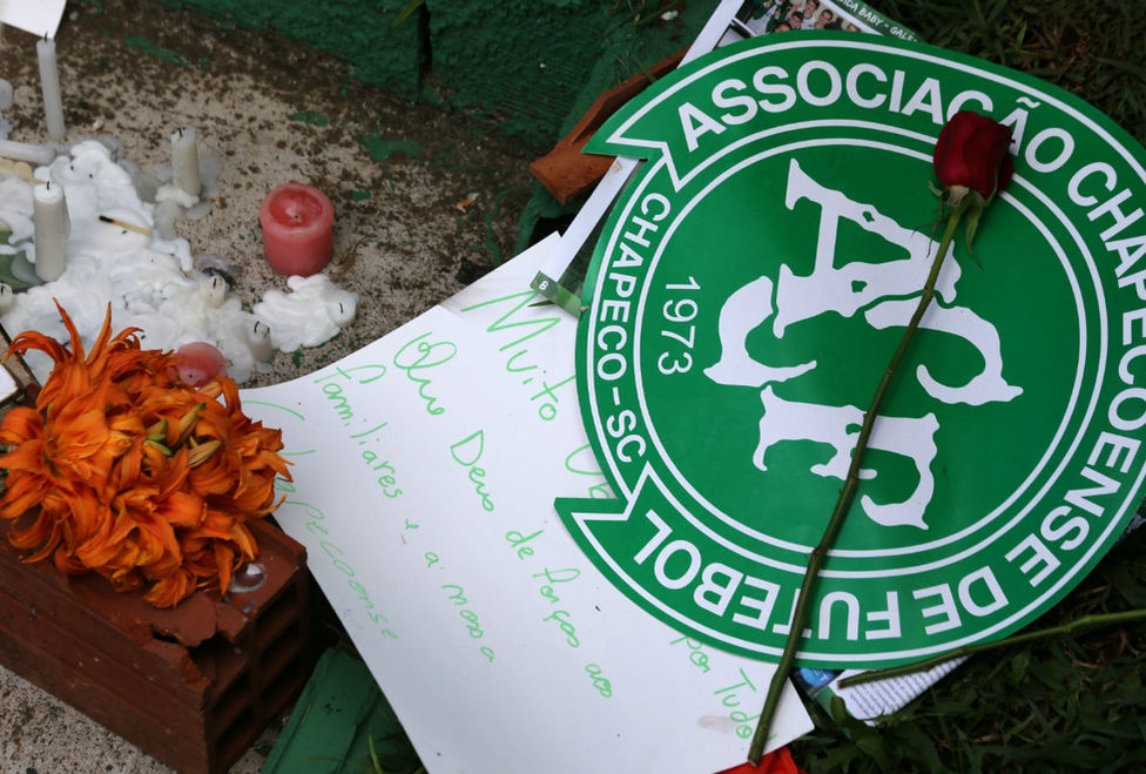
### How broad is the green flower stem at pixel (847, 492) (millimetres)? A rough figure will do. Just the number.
6

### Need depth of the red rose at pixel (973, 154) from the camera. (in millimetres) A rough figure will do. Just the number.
1077

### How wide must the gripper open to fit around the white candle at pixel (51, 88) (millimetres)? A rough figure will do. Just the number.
14

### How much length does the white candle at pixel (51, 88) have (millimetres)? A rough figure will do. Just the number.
75

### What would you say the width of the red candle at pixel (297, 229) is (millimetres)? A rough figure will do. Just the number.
49

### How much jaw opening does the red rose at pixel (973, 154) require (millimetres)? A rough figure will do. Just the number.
50

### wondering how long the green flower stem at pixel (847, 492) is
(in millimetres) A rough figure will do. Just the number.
351

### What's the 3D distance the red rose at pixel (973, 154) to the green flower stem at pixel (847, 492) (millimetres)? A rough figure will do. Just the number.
210

